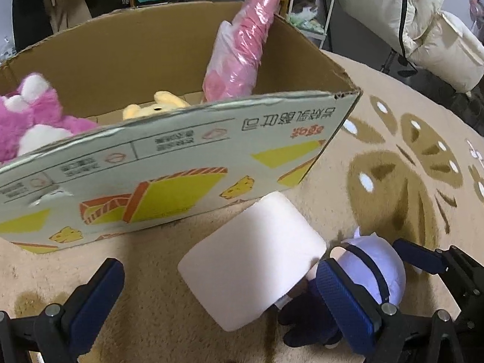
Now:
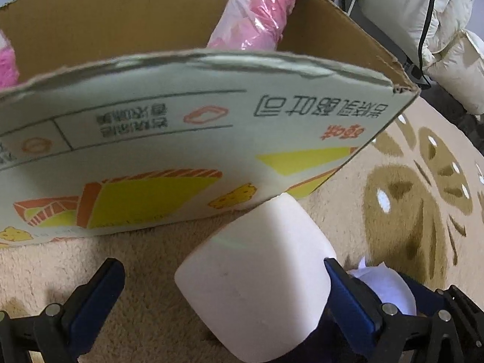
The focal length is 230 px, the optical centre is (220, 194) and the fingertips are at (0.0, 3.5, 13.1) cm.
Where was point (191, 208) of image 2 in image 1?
[208, 200]
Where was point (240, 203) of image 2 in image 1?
[243, 193]
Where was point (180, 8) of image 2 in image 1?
[179, 43]
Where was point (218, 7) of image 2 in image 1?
[210, 41]
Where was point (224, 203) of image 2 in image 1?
[232, 193]
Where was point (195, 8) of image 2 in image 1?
[191, 42]
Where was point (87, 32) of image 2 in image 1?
[108, 66]
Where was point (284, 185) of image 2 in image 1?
[274, 176]
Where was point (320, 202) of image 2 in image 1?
[309, 188]
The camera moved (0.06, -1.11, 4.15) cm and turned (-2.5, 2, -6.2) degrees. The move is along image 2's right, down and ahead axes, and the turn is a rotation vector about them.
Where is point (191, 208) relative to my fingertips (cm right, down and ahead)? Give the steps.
Match in image 1: (208, 200)
Lens distortion: small
With the camera's turn undone = (208, 200) rotated by (2.5, -2, 6.2) degrees = (200, 188)
Parallax in y = 188 - 208 = -20 px
Pixels from centre = 188 - 194 = -6 px
Depth = (focal length * move down - pixels from centre * move ahead) / parallax = (230 * (-1.11) - (-6) * 4.15) / (-20) = (-255.3 - (-24.9)) / (-20) = -230.4 / (-20) = 11.5 cm
Right of the camera = (x - centre x) * depth / focal length = (191 - 220) * 11.5 / 230 = -1.4 cm
Down from the camera = (y - centre y) * depth / focal length = (208 - 194) * 11.5 / 230 = 0.7 cm
From the fingertips = (right, down, depth) - fingertips = (-1.4, 0.7, 11.5) - (0.0, 3.5, 13.1) = (-1.4, -2.8, -1.6) cm
Between the fingers? no
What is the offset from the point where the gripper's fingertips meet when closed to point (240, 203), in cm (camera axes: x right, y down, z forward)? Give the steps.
Match in image 1: (243, 193)
Lens distortion: small
With the camera's turn undone = (243, 193) rotated by (2.5, -2, 6.2) degrees = (235, 185)
Parallax in y = 185 - 203 = -18 px
Pixels from centre = 185 - 194 = -9 px
Depth = (focal length * move down - pixels from centre * move ahead) / parallax = (230 * (-1.11) - (-9) * 4.15) / (-18) = (-255.3 - (-37.35)) / (-18) = -217.95 / (-18) = 12.1 cm
Right of the camera = (x - centre x) * depth / focal length = (240 - 220) * 12.1 / 230 = 1.1 cm
Down from the camera = (y - centre y) * depth / focal length = (203 - 194) * 12.1 / 230 = 0.5 cm
From the fingertips = (right, down, depth) - fingertips = (1.1, 0.5, 12.1) - (0.0, 3.5, 13.1) = (1.1, -3.0, -1.0) cm
Between the fingers? no
